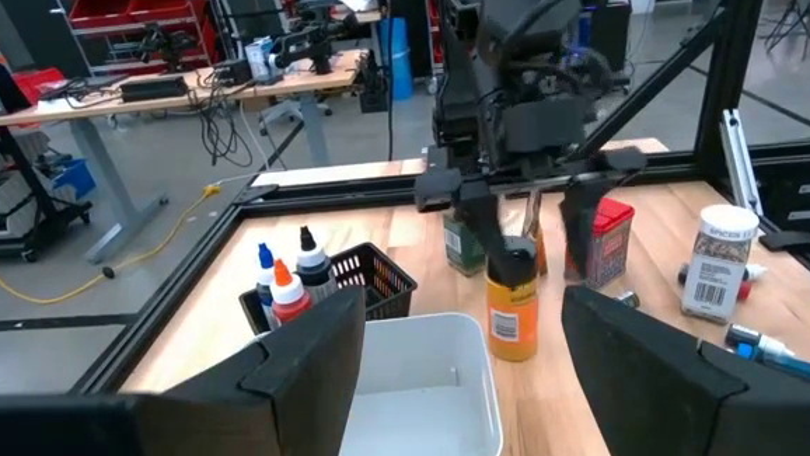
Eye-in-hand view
### What is the two-direction offset between the gripper axis and the orange spice jar seen at (513,310) in mm?
Right: 65 millimeters and down: 144 millimeters.

### How far ahead, along the approach direction, is the orange spice jar seen at (513,310) from the gripper fingers in mm?
248 millimeters.

